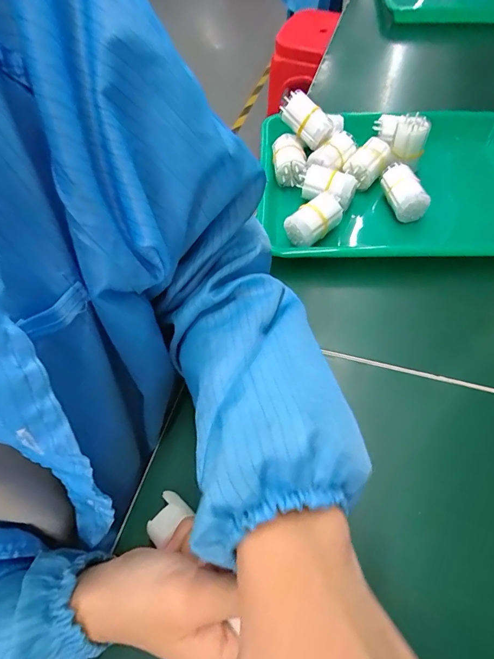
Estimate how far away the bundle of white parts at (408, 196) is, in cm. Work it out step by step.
Edges: (388, 167), (420, 218)
True span ≈ 6.9 cm
Span in the image = sqrt((420 - 388)^2 + (218 - 167)^2) = 60 px
Focal length ≈ 380 px
Distance from the camera = focal length * true span / span in the image = 380 * 6.9 / 60 = 43.7 cm
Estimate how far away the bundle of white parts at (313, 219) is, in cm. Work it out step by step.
Edges: (289, 241), (338, 201)
True span ≈ 6.8 cm
Span in the image = sqrt((338 - 289)^2 + (241 - 201)^2) = 63 px
Distance from the camera = focal length * true span / span in the image = 380 * 6.8 / 63 = 41.0 cm
